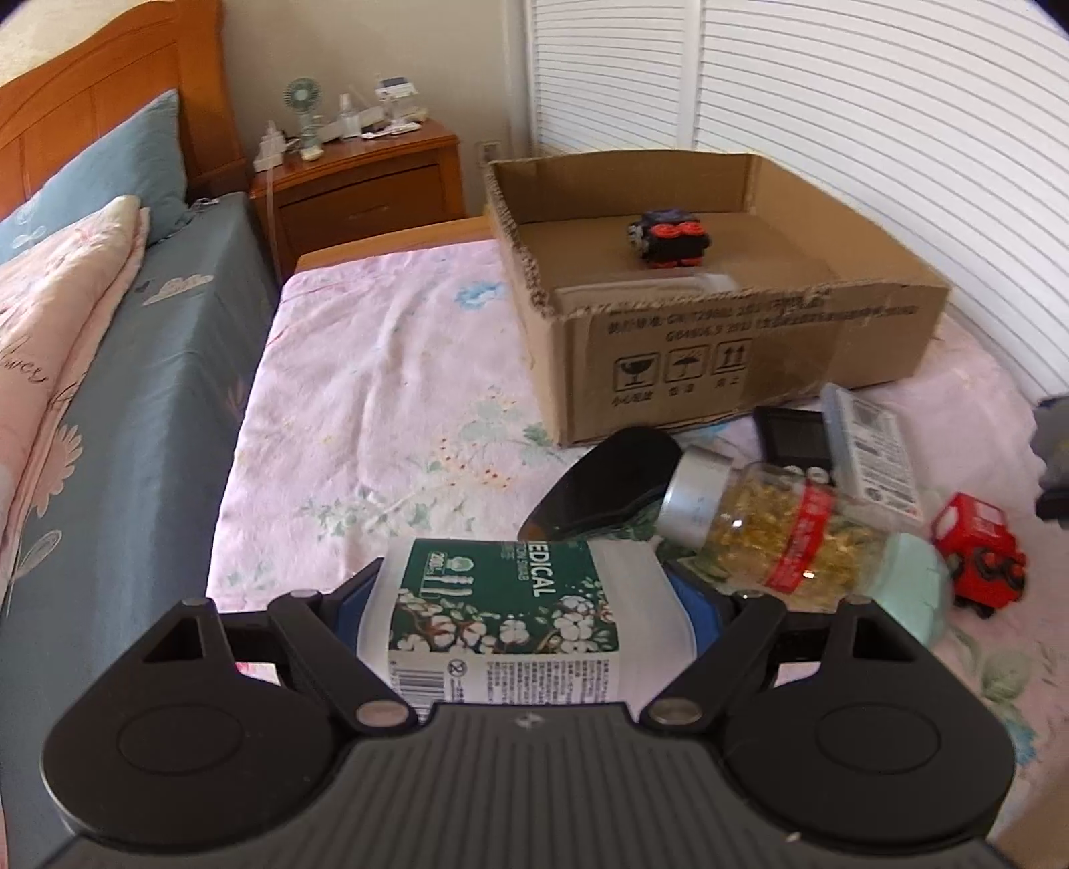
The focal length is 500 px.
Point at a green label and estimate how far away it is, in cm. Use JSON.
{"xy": [466, 595], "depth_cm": 11.4}
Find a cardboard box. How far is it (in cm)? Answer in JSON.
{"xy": [803, 294], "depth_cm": 19.0}
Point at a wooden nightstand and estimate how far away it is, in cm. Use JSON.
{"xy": [391, 182], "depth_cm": 94.9}
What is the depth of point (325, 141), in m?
1.010
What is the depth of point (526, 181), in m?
0.354
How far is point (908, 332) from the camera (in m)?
0.218
